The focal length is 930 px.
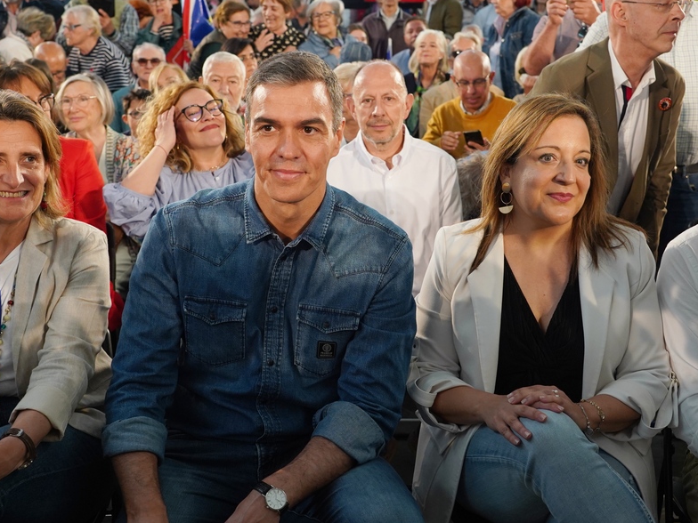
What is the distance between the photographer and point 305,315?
2180 mm

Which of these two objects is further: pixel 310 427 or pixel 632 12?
pixel 632 12

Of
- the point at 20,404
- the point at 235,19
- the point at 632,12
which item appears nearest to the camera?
the point at 20,404

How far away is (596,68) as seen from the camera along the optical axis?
3356 millimetres

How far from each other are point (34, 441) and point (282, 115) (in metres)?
0.93

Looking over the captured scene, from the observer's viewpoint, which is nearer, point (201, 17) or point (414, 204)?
point (414, 204)

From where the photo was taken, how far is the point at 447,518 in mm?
2250

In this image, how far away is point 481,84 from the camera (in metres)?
5.22

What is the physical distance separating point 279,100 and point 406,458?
6.09 feet

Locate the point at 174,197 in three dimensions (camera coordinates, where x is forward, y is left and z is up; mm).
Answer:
(4047, 759, 277)

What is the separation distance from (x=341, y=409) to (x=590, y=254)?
779 mm

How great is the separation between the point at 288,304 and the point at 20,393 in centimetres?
75

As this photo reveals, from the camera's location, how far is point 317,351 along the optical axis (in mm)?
2191

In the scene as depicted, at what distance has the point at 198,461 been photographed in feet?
7.19

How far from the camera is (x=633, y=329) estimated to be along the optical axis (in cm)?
237

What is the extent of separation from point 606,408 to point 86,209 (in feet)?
7.92

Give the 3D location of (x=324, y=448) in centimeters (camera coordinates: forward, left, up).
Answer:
(206, 5, -41)

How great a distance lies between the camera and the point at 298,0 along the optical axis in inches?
381

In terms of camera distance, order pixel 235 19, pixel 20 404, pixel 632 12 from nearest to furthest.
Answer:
pixel 20 404
pixel 632 12
pixel 235 19

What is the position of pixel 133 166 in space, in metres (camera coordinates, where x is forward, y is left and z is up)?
(4.38, 1.02, 0.45)

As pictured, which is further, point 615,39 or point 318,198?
point 615,39

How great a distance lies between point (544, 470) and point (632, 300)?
1.97 feet

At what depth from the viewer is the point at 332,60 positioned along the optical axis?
7456 mm
